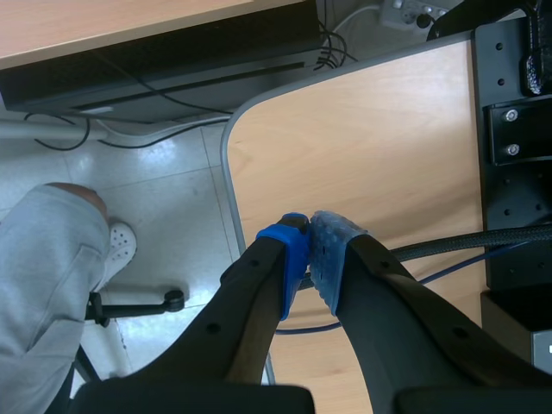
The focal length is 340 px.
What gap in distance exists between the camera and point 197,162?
1.107 meters

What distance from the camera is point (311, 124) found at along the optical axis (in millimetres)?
321

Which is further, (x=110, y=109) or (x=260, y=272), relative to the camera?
(x=110, y=109)

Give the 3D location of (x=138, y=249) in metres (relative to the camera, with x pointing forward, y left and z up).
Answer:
(1.173, 0.485, -0.124)

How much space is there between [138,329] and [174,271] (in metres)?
0.259

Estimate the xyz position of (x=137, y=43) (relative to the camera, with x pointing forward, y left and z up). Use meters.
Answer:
(0.464, 0.194, 0.235)

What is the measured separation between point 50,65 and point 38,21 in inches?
7.58

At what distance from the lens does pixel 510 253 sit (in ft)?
1.085

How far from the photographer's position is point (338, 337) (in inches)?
14.29

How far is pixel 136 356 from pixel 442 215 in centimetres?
123.9

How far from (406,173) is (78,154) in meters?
1.125

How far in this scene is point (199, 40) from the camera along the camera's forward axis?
0.463 meters

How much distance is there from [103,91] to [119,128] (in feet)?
1.959

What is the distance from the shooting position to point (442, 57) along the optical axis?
30.6cm

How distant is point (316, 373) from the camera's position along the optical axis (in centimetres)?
37.3

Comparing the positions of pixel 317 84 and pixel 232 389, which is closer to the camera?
pixel 232 389

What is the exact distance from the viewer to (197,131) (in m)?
1.088

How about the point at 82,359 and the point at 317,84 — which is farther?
the point at 82,359

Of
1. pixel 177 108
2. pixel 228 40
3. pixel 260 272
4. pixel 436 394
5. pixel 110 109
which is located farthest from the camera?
pixel 177 108

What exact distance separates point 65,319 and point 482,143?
71.1cm

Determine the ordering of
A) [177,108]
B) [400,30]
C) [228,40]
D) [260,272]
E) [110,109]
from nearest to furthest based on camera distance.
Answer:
1. [260,272]
2. [228,40]
3. [110,109]
4. [177,108]
5. [400,30]

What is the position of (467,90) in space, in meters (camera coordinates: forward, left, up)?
(0.311, -0.175, 0.114)

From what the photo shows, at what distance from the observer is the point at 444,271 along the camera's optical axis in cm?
34.0
